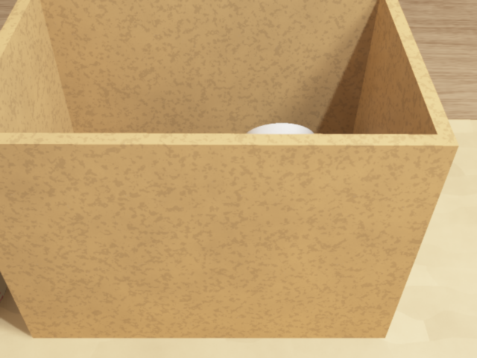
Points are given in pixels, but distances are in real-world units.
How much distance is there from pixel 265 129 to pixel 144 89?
12.3 cm

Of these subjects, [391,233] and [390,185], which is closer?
[390,185]

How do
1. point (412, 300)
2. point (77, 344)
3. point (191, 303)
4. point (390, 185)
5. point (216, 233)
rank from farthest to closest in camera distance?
1. point (412, 300)
2. point (77, 344)
3. point (191, 303)
4. point (216, 233)
5. point (390, 185)

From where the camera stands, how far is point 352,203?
0.364 meters

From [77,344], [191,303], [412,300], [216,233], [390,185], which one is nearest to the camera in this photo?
[390,185]

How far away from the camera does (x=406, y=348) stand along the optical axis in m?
0.478

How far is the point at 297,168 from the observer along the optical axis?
34.1 centimetres

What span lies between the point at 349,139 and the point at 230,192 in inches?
3.18

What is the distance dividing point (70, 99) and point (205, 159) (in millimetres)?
256

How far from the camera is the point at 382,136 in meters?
0.334

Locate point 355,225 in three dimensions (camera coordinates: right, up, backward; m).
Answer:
(0.078, -0.031, -0.379)

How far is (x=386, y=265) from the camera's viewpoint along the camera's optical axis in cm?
41.1

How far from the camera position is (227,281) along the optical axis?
42.4 centimetres

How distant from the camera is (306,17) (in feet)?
1.575

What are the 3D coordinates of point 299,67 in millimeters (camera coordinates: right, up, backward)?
(56, 101, -516)

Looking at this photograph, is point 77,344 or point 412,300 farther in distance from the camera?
point 412,300

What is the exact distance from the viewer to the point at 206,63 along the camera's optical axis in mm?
512

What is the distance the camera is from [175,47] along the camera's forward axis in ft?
1.640

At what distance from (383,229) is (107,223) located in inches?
7.27

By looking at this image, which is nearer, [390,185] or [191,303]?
[390,185]

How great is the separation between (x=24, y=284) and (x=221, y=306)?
15.1 centimetres

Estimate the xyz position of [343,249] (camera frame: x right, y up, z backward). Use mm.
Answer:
(74, -49, -397)

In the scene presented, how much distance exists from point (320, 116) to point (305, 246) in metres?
0.197
